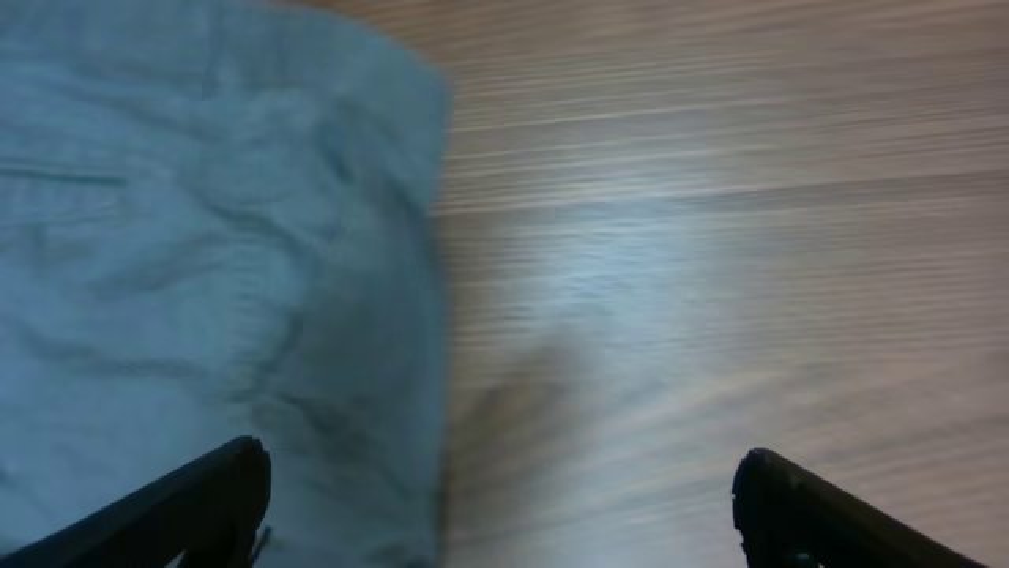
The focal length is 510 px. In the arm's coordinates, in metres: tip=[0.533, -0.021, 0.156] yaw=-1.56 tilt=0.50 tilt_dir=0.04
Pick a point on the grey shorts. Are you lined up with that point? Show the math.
Grey shorts: at (223, 125)
Going straight down, the gripper lands at: (509, 366)
Gap right in the picture ≈ -0.128 m
Gap up in the picture ≈ 0.110 m
Picture right, in the arm's axes = (cos(yaw), sin(yaw)) = (cos(-1.56), sin(-1.56)) = (0.011, -1.000)
Picture up, in the arm's axes = (-sin(yaw), cos(yaw)) = (1.000, 0.011)
Move = gap right × picture right + gap up × picture up = -0.128 × (0.011, -1.000) + 0.110 × (1.000, 0.011) = (0.109, 0.129) m
New position = tip + move = (0.533, -0.021) + (0.109, 0.129) = (0.642, 0.108) m
Distance to move = √(0.109² + 0.129²) = 0.169 m
Lined up (within 0.02 m)? 0.169 ≥ 0.02, so no
